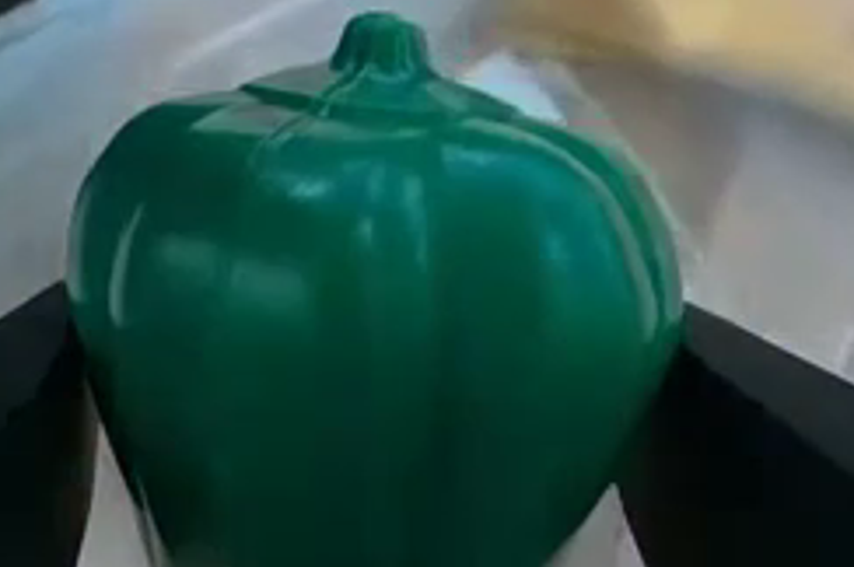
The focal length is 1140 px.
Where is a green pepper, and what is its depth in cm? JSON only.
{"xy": [372, 393], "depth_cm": 7.3}
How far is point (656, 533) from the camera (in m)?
0.093
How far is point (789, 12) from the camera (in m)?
0.252
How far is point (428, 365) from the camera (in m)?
0.073
